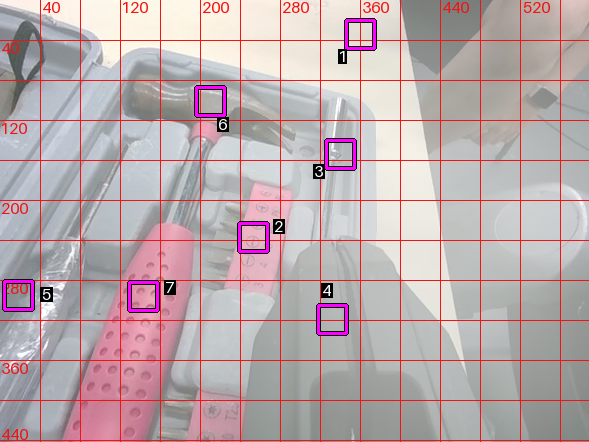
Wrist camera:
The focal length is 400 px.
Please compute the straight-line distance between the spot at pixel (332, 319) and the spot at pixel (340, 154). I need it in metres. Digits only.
0.117
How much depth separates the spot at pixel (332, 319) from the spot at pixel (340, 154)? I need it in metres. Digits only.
0.108
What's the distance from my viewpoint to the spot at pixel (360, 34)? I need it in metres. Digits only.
0.256
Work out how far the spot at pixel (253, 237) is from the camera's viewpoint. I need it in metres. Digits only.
0.140
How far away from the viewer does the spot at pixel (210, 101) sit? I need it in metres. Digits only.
0.174
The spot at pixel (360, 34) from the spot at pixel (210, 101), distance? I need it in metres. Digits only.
0.133
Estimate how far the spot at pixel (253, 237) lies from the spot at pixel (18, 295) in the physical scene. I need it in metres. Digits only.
0.072
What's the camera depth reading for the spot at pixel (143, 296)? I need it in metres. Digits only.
0.121
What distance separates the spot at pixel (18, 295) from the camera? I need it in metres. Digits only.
0.122
